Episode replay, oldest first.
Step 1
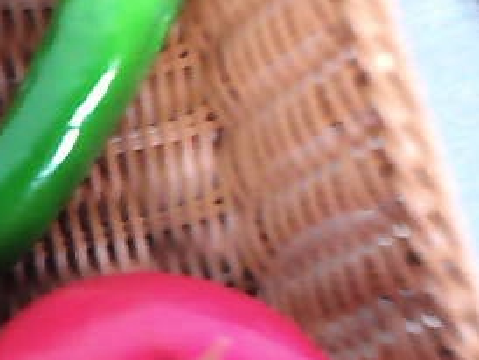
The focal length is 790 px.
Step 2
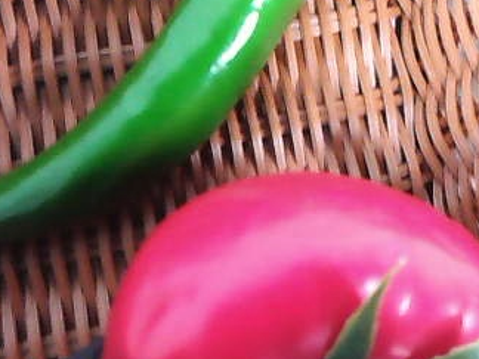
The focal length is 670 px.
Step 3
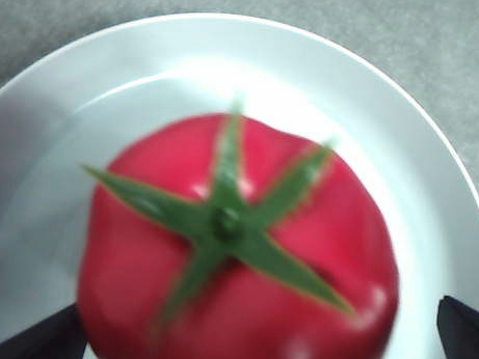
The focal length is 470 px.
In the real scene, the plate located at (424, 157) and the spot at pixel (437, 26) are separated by 6.2 centimeters, point to point.
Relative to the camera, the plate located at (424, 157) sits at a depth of 17.3 centimeters.
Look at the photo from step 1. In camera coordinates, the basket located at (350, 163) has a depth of 18.3 centimeters.
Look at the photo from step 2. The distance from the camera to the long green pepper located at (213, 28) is 15.0 centimeters.
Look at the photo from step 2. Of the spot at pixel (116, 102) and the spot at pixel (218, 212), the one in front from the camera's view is the spot at pixel (218, 212).
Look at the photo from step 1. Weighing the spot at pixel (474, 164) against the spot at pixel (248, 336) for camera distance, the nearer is the spot at pixel (248, 336).
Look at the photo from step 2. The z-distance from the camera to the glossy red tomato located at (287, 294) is 9.8 centimeters.
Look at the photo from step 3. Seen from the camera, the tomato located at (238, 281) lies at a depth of 9.9 centimeters.
